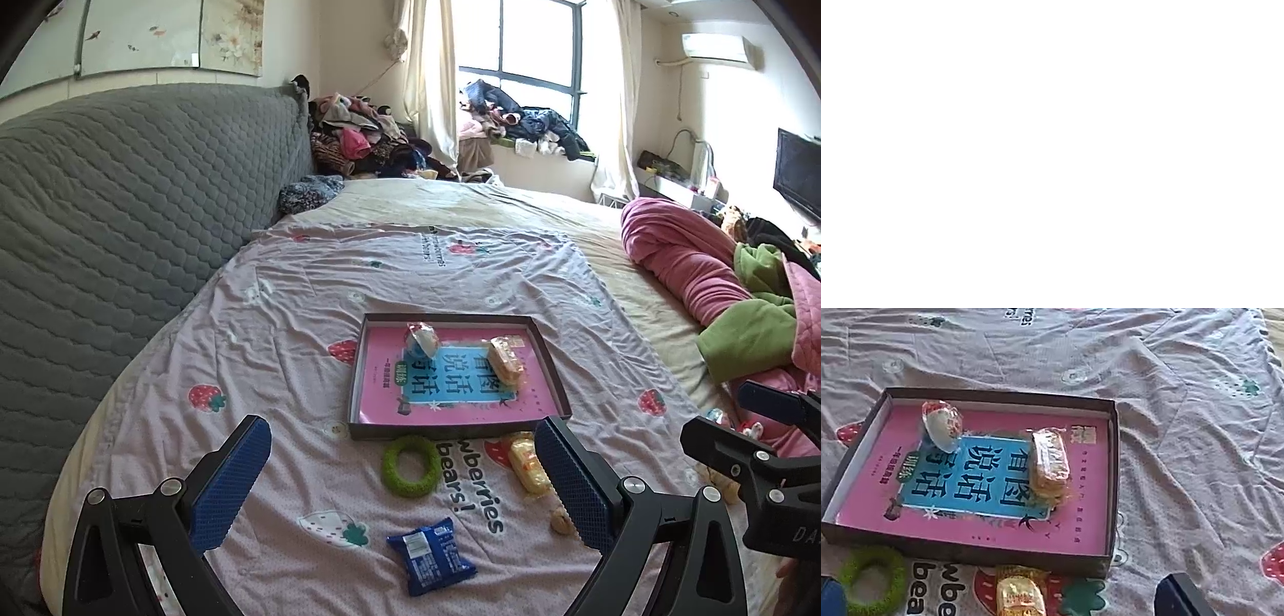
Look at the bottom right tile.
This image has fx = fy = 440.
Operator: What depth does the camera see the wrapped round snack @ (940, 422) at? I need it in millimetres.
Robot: Approximately 504 millimetres.
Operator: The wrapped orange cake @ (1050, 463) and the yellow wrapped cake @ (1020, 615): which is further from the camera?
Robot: Probably the wrapped orange cake.
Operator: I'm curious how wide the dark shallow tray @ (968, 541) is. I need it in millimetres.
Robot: About 320 millimetres across.
